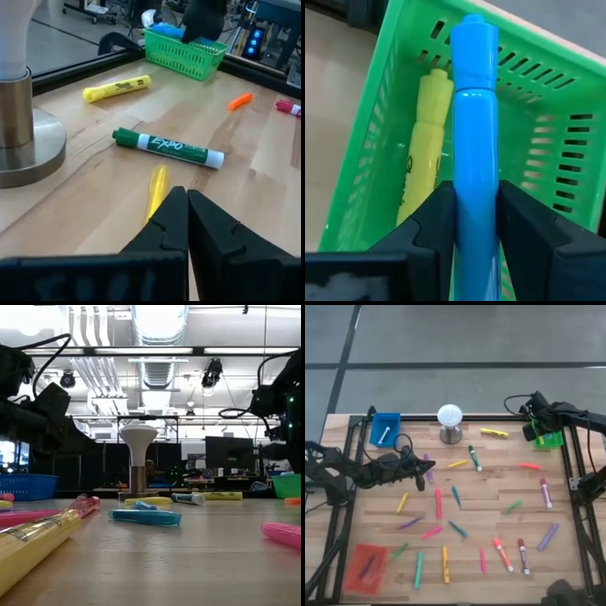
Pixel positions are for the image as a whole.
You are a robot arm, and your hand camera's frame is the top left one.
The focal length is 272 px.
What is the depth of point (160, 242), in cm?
6.4
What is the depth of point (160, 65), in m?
0.528
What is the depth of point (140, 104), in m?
0.379
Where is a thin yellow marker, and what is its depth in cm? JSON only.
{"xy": [158, 186], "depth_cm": 24.1}
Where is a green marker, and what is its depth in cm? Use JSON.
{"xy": [170, 148], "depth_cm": 28.5}
